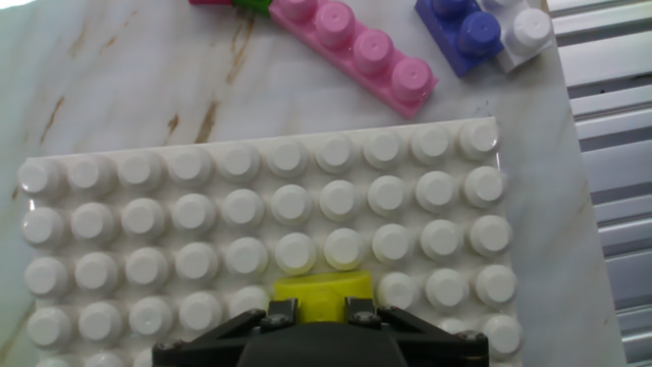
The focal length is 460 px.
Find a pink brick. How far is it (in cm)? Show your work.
Pixel: (394, 75)
Edges: (338, 66), (366, 27)
Size in the image = √((366 - 338)² + (66 - 27)²) = 48 px
Physical size ≈ 3.4 cm
Distance = focal length · physical size / size in the image = 460 · 3.4 / 48 = 32.6 cm
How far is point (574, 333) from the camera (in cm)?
33.1
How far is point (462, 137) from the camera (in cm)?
29.2
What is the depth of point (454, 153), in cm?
29.6
